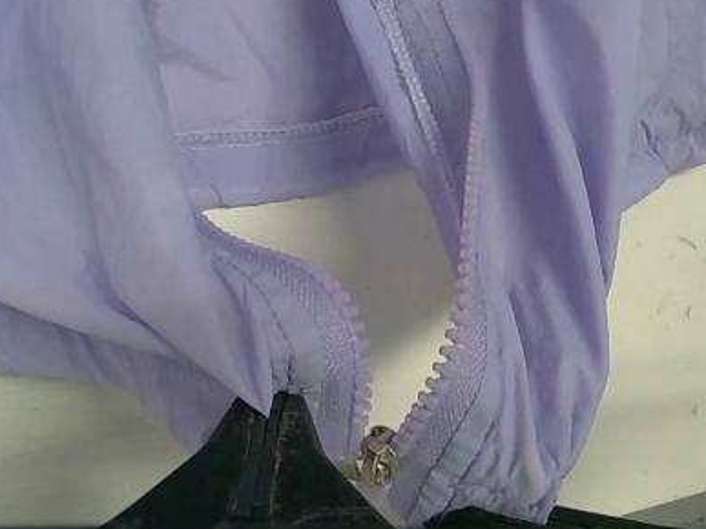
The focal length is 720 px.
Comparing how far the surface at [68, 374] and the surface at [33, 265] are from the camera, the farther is the surface at [68, 374].
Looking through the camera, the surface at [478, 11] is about 0.23 meters away.
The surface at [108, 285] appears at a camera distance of 0.20 meters.
